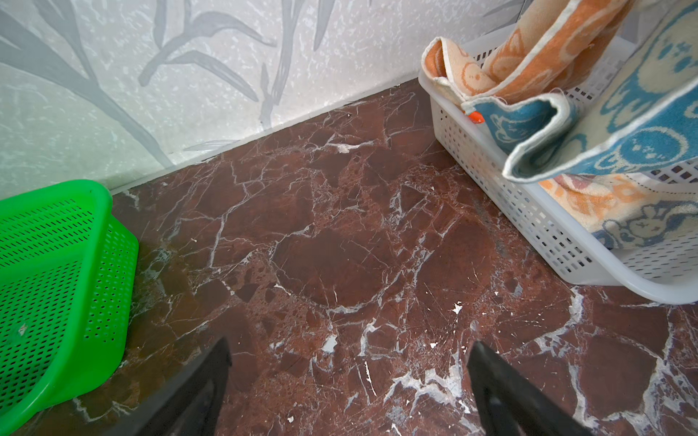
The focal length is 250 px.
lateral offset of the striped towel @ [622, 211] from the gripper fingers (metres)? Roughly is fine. right by 0.32
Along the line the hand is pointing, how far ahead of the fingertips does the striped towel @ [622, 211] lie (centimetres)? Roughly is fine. 19
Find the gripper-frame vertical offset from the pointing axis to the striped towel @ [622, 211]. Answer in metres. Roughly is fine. down by 0.03
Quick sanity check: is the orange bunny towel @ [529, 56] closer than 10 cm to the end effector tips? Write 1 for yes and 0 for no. 0
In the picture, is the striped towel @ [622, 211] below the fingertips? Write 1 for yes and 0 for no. 0
